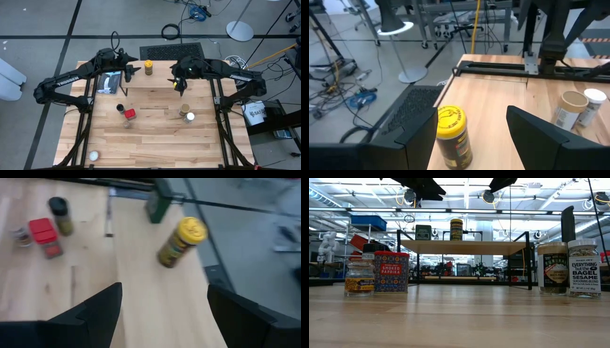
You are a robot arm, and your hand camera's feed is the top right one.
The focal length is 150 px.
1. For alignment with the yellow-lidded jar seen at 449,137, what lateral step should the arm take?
I'd say 2.3 cm to the left.
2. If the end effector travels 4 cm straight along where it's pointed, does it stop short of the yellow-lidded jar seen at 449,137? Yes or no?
Yes
